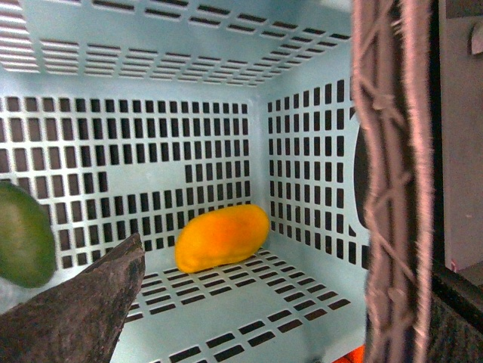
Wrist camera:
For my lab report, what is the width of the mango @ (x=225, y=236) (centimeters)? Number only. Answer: 6.4
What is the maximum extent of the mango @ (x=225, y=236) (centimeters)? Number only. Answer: 11.3
